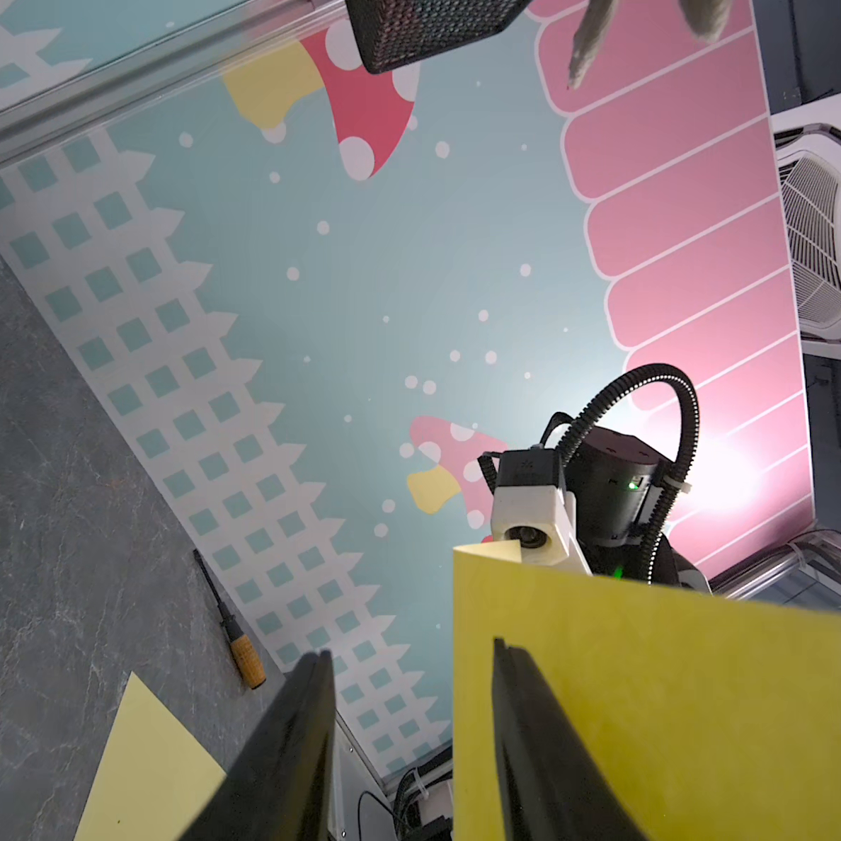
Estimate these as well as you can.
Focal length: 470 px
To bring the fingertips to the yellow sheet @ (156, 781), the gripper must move 18.4 centimeters to the left, 29.7 centimeters down and 13.3 centimeters forward.
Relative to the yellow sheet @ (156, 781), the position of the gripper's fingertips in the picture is higher.
